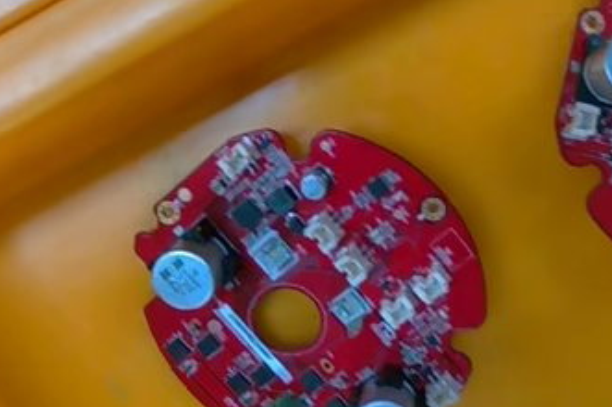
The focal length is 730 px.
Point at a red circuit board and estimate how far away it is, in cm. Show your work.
Pixel: (376, 219)
Opposite edges: (204, 161), (383, 371)
Size in the image = sqrt((383 - 204)^2 + (371 - 161)^2) = 276 px
Physical size: about 7.3 cm
Distance = focal length * physical size / size in the image = 730 * 7.3 / 276 = 19.3 cm
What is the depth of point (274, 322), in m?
0.201
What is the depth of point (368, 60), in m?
0.191
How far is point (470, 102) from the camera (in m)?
0.193
